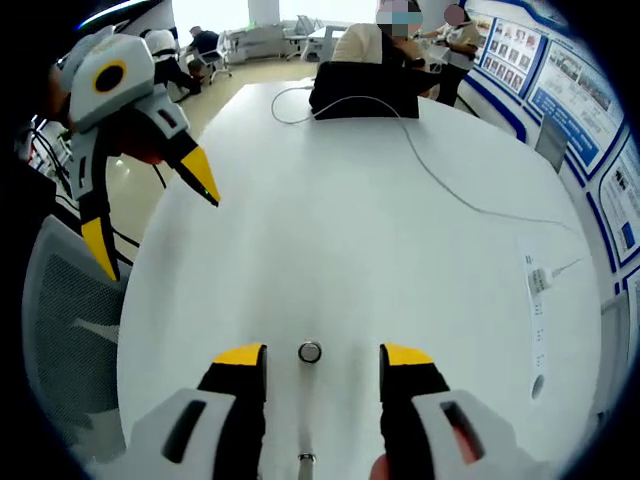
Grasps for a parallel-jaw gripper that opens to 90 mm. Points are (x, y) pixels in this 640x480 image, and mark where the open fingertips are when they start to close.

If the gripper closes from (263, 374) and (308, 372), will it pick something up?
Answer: No

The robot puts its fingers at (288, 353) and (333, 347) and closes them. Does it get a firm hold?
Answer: Yes

